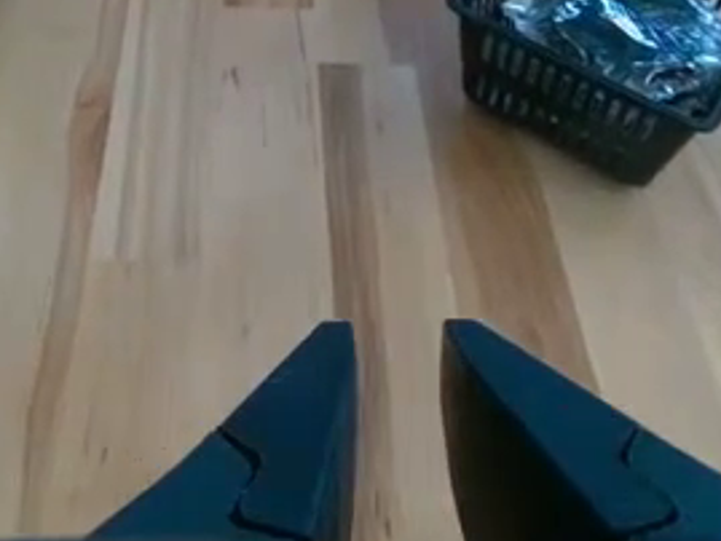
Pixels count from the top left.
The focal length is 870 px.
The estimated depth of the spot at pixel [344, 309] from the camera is 31 cm.
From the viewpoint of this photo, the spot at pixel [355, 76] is 38 cm away.
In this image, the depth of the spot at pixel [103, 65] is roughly 37 cm.
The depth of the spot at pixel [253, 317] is 30 cm.
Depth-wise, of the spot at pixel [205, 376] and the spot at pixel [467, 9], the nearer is the spot at pixel [205, 376].
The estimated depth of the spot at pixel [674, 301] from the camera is 33 cm.
